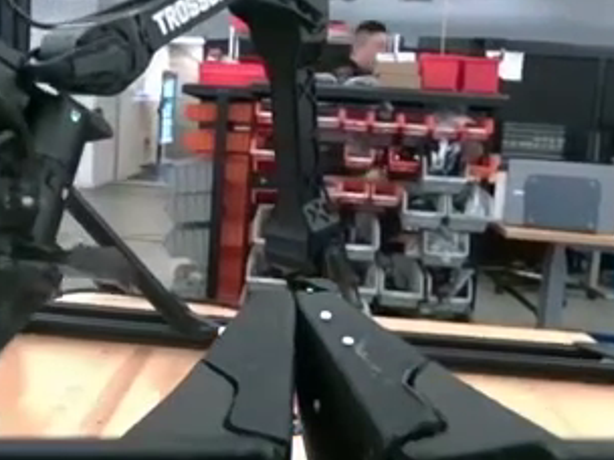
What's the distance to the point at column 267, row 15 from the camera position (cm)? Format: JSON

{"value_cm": 65.3}

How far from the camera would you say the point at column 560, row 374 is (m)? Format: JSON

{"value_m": 0.781}

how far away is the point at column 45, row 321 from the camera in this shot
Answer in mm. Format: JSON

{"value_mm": 739}

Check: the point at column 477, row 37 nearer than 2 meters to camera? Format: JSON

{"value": false}

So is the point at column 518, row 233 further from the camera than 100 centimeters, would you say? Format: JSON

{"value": true}

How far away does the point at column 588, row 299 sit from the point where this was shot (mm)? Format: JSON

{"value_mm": 3643}

